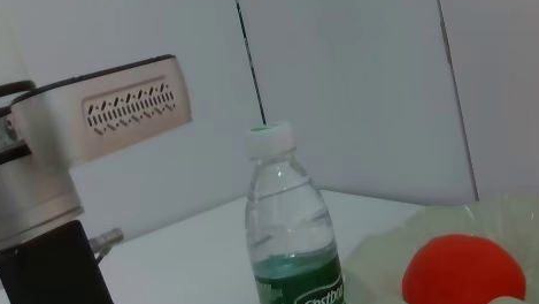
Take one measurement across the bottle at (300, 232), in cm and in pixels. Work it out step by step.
True span ~ 5.8 cm
Edge pixels: (248, 243), (332, 226)
Apparent span = sqrt((332 - 248)**2 + (243 - 226)**2) = 86 px
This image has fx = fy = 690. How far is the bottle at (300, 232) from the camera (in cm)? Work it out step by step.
Depth = focal length * true span / apparent span = 690 * 5.8 / 86 = 46.5 cm
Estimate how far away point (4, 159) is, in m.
0.36
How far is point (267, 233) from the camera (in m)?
0.46
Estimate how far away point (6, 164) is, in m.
0.36
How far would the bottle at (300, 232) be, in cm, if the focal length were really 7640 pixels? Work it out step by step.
Depth = focal length * true span / apparent span = 7640 * 5.8 / 86 = 515.3 cm
